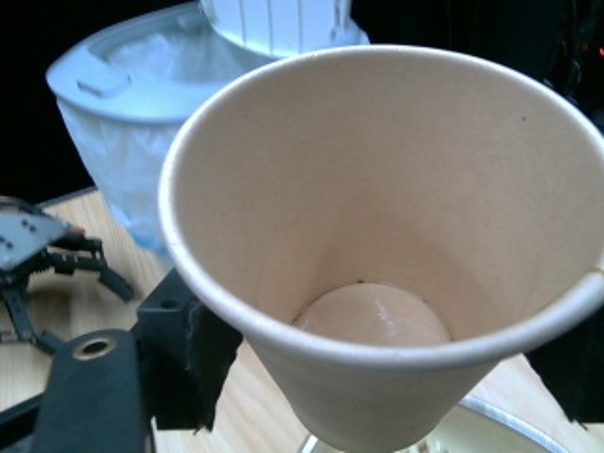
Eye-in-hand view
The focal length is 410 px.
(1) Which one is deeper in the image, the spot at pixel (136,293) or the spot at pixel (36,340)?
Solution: spot at pixel (136,293)
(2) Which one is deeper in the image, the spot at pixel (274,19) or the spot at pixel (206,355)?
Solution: spot at pixel (274,19)
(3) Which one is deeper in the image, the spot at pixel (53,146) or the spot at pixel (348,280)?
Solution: spot at pixel (53,146)
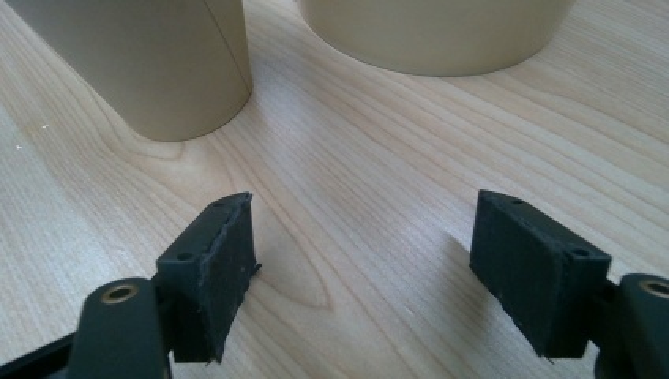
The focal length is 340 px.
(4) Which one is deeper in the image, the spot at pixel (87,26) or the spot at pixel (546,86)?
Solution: spot at pixel (546,86)
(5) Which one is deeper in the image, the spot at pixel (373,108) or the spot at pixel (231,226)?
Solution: spot at pixel (373,108)
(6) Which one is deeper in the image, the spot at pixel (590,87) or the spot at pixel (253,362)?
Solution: spot at pixel (590,87)
